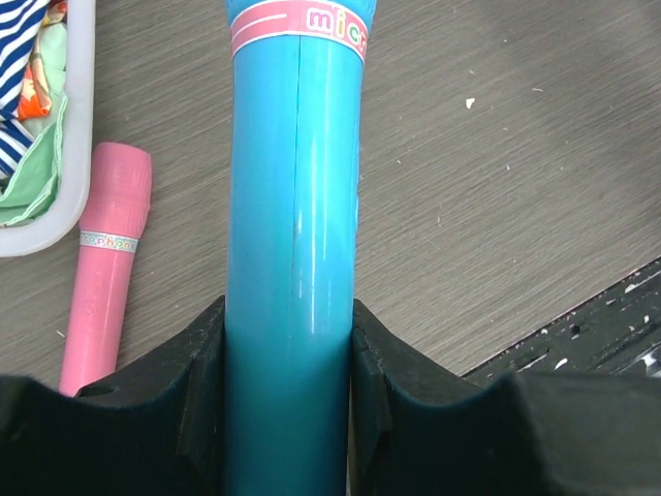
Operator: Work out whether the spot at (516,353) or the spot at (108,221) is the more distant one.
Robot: The spot at (516,353)
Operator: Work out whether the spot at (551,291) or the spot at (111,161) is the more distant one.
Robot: The spot at (551,291)
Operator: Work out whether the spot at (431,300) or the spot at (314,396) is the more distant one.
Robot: The spot at (431,300)
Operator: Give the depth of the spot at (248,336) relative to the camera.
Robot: Roughly 4.0 inches
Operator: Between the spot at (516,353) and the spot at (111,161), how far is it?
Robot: Roughly 13.1 inches
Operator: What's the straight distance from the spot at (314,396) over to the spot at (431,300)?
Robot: Roughly 10.5 inches
